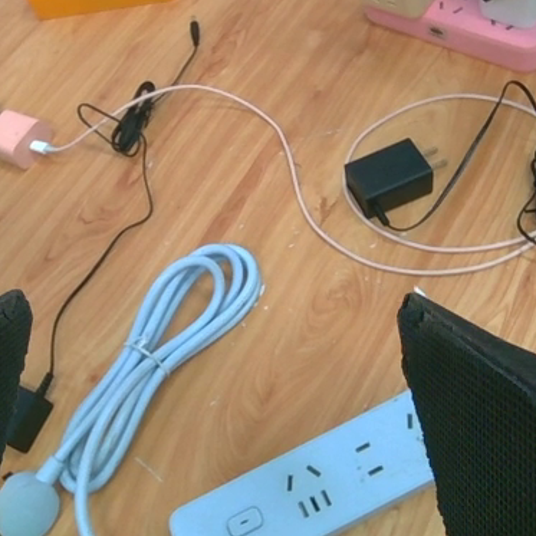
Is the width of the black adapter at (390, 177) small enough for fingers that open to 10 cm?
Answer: yep
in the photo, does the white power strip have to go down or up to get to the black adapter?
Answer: up
